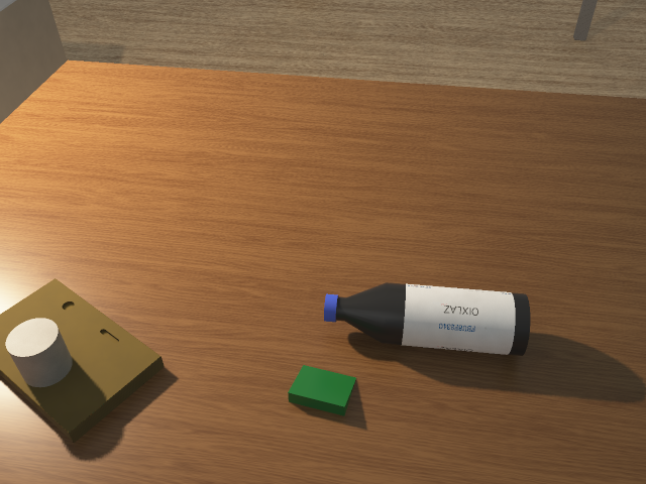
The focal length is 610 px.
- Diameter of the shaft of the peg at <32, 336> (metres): 0.049
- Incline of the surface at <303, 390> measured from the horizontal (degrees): 17
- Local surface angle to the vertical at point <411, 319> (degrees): 41
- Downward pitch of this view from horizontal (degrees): 42
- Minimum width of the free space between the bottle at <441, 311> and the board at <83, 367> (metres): 0.177
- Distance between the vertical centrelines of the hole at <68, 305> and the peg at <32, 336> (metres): 0.087
